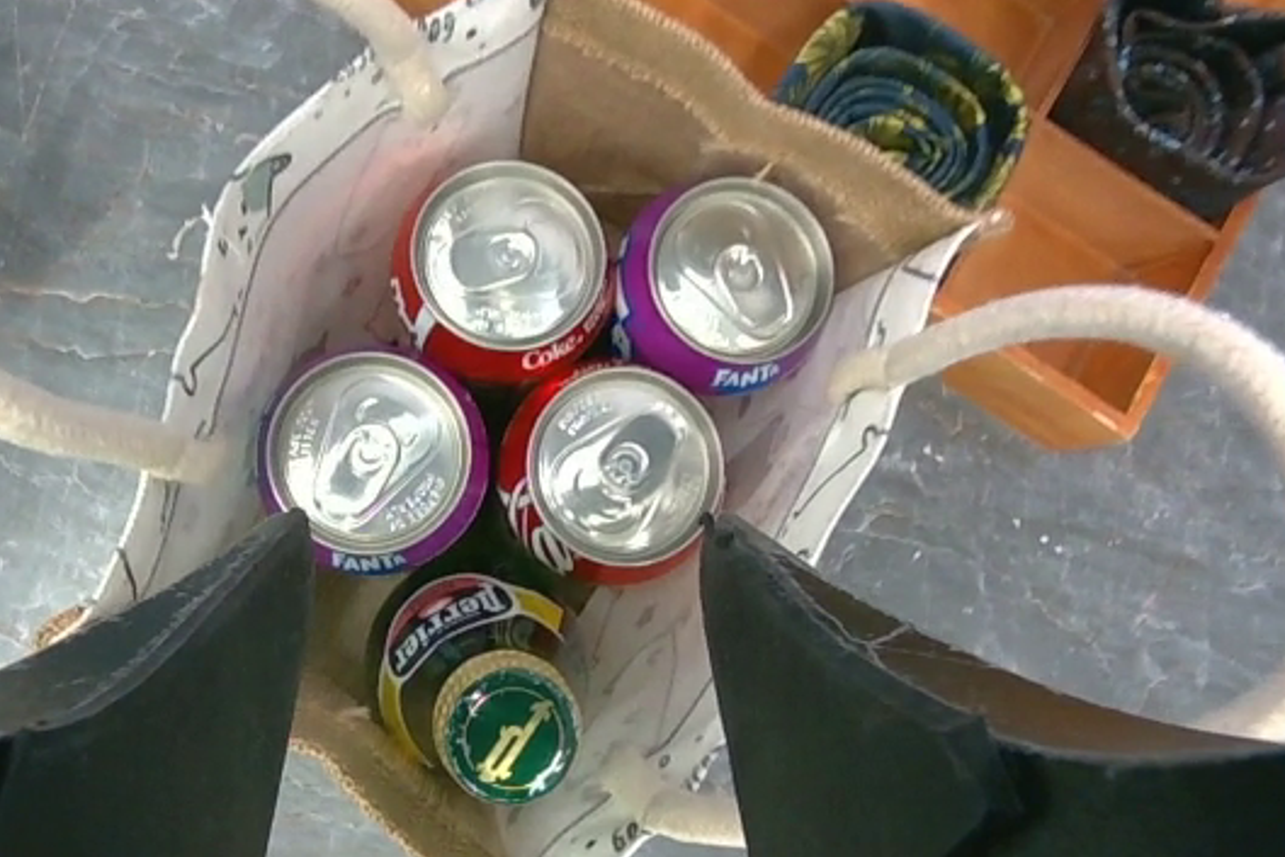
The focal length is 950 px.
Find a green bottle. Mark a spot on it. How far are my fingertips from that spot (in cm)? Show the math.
Where the fingertips would meet: pixel (503, 545), depth: about 14.9 cm
Green bottle: pixel (474, 700), depth: about 17.4 cm
Ahead = object depth - fingertip depth = 17.4 - 14.9 = 2.5 cm
Right of the fingertips: about -0.6 cm
Down from the fingertips: about 3.1 cm
Total distance = sqrt(ahead^2 + right^2 + down^2) = sqrt(2.5^2 + (-0.6)^2 + 3.1^2) = 4.0 cm
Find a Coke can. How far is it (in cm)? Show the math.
Pixel: (608, 457)
Opposite edges: (499, 473), (722, 473)
Apparent size = 722 - 499 = 223 px
True size: about 6.1 cm
Distance from the camera = focal length * true size / apparent size = 950 * 6.1 / 223 = 26.0 cm
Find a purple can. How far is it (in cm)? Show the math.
Pixel: (727, 258)
Opposite edges: (722, 178), (722, 394)
Apparent size = 394 - 178 = 216 px
True size: about 6.1 cm
Distance from the camera = focal length * true size / apparent size = 950 * 6.1 / 216 = 26.8 cm
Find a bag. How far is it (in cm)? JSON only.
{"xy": [550, 69], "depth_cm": 26.5}
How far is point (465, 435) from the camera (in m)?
0.252
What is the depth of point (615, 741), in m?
0.239
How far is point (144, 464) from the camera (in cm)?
19.4
